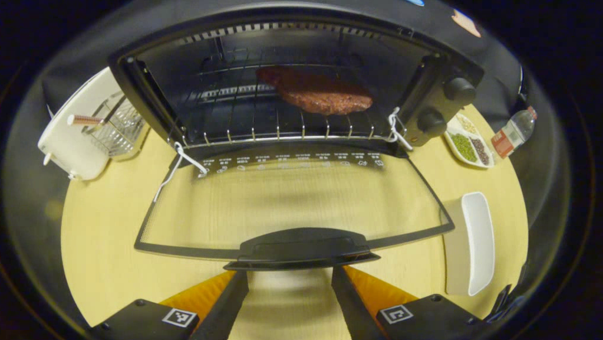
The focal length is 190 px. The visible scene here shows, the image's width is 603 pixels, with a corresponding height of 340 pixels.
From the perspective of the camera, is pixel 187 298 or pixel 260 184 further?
pixel 260 184

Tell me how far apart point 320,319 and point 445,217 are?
0.676 ft

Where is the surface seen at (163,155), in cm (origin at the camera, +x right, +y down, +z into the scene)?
(-20.4, -3.1, 22.7)

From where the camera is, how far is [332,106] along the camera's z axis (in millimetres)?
170

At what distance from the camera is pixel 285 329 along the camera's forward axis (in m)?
0.118

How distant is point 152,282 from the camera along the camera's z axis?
0.427ft

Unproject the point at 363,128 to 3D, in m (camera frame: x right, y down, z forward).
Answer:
(0.065, -0.050, 0.187)

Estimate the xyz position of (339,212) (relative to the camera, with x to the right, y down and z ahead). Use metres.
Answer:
(0.040, 0.048, 0.187)

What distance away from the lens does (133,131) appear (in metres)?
0.214

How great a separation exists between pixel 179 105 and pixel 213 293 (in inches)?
7.86

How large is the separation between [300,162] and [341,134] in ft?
0.197

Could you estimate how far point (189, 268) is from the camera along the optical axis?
148 mm

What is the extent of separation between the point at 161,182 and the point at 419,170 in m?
0.356

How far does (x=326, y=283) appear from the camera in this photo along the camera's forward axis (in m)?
0.149

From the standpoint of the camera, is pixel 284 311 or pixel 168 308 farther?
pixel 284 311

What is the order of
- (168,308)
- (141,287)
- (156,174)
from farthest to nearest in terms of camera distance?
(156,174) > (141,287) > (168,308)

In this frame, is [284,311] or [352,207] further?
[352,207]

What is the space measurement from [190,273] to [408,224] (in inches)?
9.81

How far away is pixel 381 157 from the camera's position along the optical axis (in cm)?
22.8

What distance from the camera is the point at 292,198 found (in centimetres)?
19.3

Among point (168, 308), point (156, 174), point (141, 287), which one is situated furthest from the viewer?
point (156, 174)

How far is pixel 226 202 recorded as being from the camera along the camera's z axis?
18.6 centimetres

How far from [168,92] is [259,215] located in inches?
6.81
